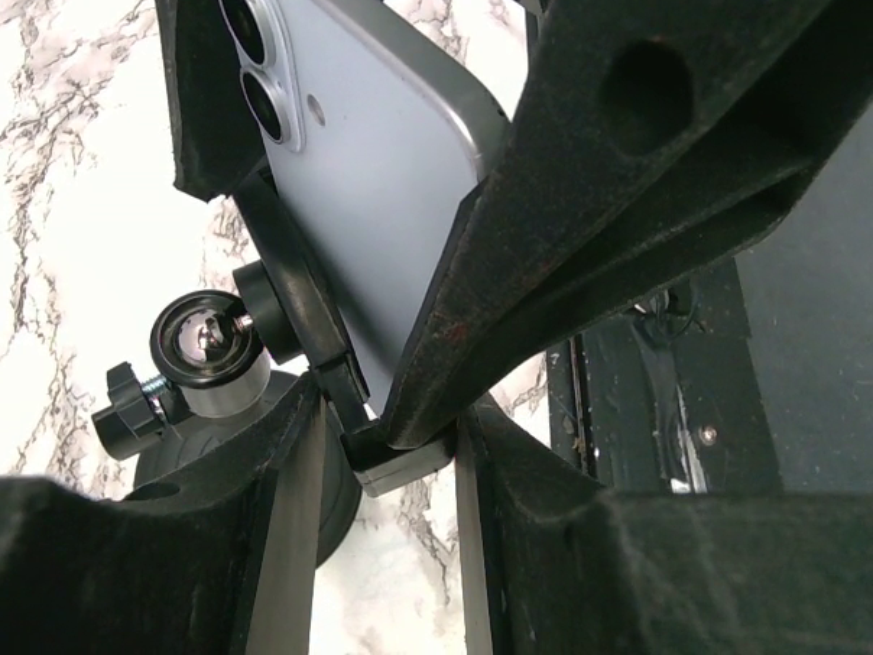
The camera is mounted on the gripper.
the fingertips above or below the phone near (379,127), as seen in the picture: below
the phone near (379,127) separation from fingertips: 0.081 m
